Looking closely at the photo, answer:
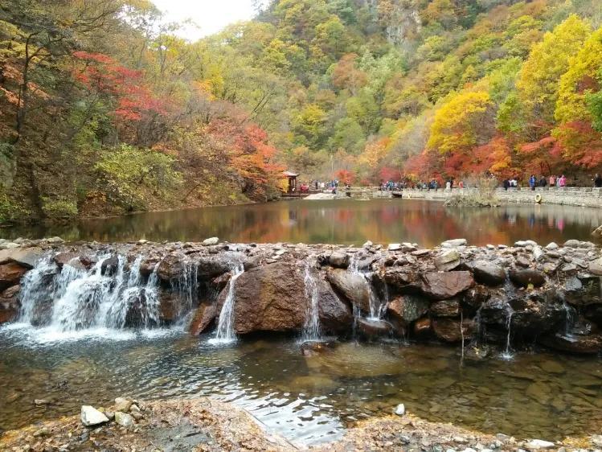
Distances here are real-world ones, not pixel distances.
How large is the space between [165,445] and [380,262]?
492 cm

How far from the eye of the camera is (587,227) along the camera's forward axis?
1535 cm

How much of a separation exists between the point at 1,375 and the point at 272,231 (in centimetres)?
1087

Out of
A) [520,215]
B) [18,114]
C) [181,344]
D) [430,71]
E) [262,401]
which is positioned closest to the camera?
[262,401]

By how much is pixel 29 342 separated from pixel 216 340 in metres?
3.17

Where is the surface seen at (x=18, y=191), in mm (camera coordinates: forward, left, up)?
(17230, 11172, 1380)

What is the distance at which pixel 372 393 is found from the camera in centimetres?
523

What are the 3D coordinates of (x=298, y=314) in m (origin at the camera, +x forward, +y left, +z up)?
(7.48, 0.04, -1.51)

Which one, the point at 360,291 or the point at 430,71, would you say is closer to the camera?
the point at 360,291

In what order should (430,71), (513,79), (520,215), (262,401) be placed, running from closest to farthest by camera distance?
1. (262,401)
2. (520,215)
3. (513,79)
4. (430,71)

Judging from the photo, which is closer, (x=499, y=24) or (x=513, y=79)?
(x=513, y=79)

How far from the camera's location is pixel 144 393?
526 centimetres

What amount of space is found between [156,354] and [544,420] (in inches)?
206

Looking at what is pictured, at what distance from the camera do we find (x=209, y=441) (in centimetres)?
408

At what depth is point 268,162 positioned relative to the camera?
1600 inches

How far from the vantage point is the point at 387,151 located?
5536 centimetres

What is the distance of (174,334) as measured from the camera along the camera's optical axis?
7776 millimetres

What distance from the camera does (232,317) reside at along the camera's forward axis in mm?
7575

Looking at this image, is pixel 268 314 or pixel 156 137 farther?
pixel 156 137

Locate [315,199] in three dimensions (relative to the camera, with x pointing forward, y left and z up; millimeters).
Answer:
(46124, -1534, 2847)

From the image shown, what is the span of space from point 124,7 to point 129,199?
13444 millimetres

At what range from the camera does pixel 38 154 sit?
18.3 meters

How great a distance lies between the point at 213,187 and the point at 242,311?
2773 centimetres
